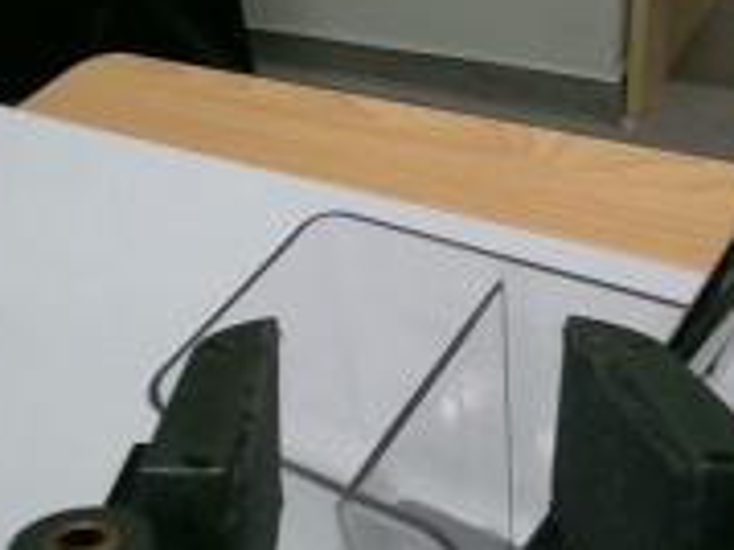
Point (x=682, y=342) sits 148 mm from the camera.
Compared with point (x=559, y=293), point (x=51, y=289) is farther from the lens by 181 mm.
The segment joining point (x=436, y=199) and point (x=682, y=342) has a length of 247 mm.
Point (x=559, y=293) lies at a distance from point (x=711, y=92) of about 1455 mm.
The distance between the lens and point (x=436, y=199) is 390 mm.
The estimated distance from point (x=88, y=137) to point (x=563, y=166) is 228 mm.
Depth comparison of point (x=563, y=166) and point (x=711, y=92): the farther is point (x=711, y=92).
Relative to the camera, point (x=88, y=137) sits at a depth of 438 mm.
